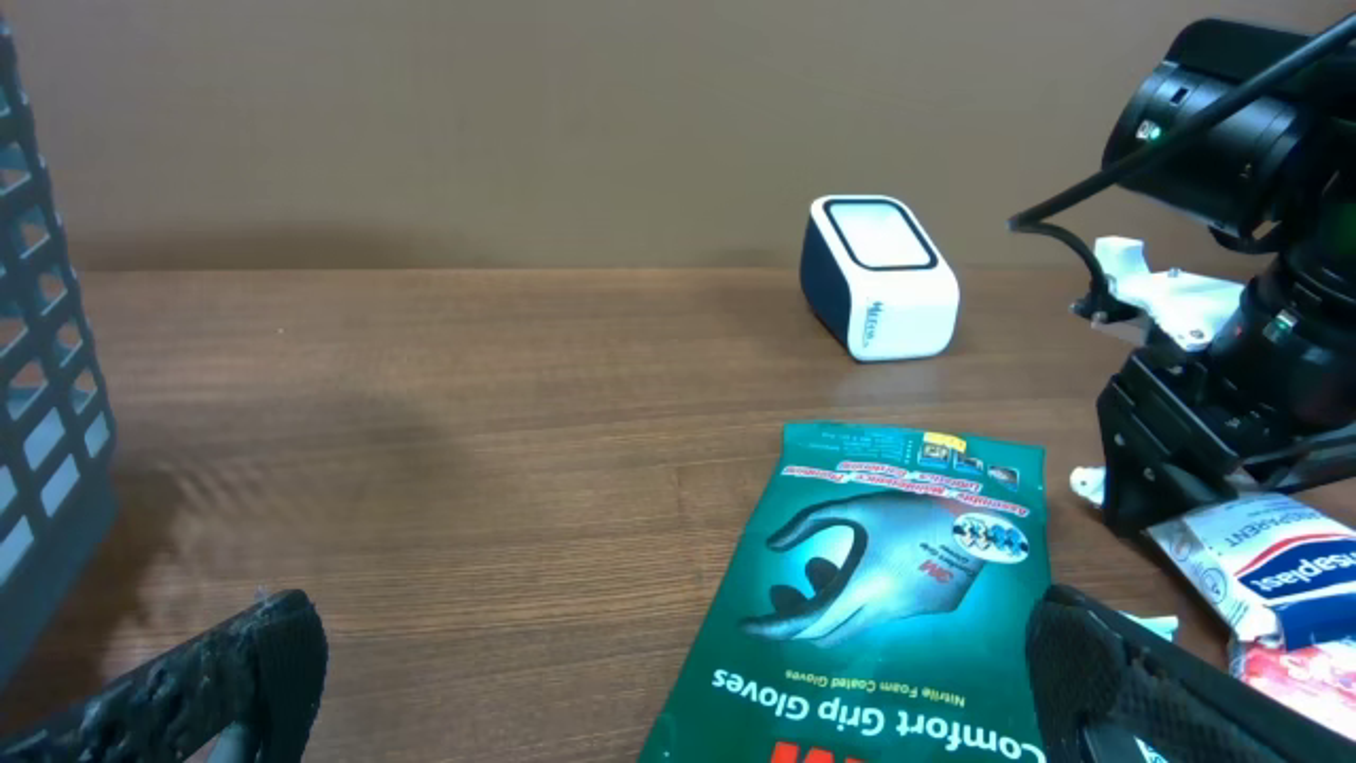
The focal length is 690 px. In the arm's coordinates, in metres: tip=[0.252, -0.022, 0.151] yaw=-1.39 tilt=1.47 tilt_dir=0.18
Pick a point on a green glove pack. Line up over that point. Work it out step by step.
Green glove pack: pixel (890, 573)
Spot straight below the gripper: below the picture
Gap right in the picture: about 0.099 m
Gap up in the picture: about 0.141 m
Picture right, in the arm's axes = (cos(yaw), sin(yaw)) = (cos(-1.39), sin(-1.39)) = (0.180, -0.984)
Picture up, in the arm's axes = (-sin(yaw), cos(yaw)) = (0.984, 0.180)
Move = gap right * picture right + gap up * picture up = 0.099 * (0.180, -0.984) + 0.141 * (0.984, 0.180) = (0.157, -0.072) m
New position = tip + move = (0.252, -0.022) + (0.157, -0.072) = (0.409, -0.094) m
Distance to move = sqrt(0.157^2 + (-0.072)^2) = 0.173 m
Lined up already (within 0.02 m)? 0.173 >= 0.02, so no
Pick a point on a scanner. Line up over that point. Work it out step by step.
Scanner: pixel (878, 276)
Spot straight below the gripper: below the picture
Gap right in the picture: about 0.144 m
Gap up in the picture: about 0.385 m
Picture right, in the arm's axes = (cos(yaw), sin(yaw)) = (cos(-1.39), sin(-1.39)) = (0.180, -0.984)
Picture up, in the arm's axes = (-sin(yaw), cos(yaw)) = (0.984, 0.180)
Move = gap right * picture right + gap up * picture up = 0.144 * (0.180, -0.984) + 0.385 * (0.984, 0.180) = (0.405, -0.072) m
New position = tip + move = (0.252, -0.022) + (0.405, -0.072) = (0.657, -0.094) m
Distance to move = sqrt(0.405^2 + (-0.072)^2) = 0.411 m
Lined up already (within 0.02 m)? 0.411 >= 0.02, so no
